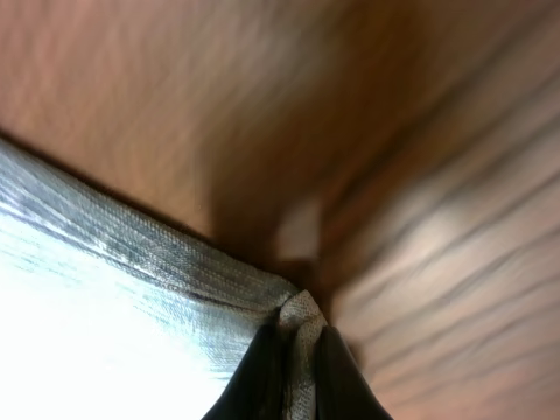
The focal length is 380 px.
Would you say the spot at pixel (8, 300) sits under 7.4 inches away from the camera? yes
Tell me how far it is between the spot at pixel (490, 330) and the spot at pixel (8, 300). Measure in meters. approximately 0.130 meters
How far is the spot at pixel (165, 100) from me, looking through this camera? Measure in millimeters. approximately 76 millimeters
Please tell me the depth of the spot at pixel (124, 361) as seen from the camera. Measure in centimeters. approximately 11.3 centimeters
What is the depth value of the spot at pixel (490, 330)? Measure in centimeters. approximately 9.4 centimeters
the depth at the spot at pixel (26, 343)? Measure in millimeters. approximately 119 millimeters
